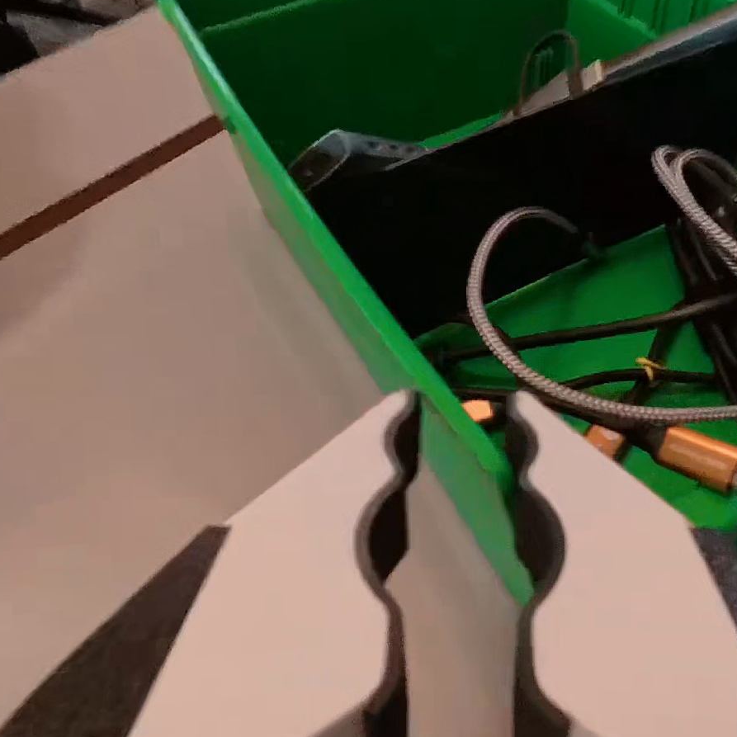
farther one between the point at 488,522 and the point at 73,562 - The point at 73,562.
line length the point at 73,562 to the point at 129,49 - 39.2 centimetres.
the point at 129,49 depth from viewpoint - 51.5 centimetres.
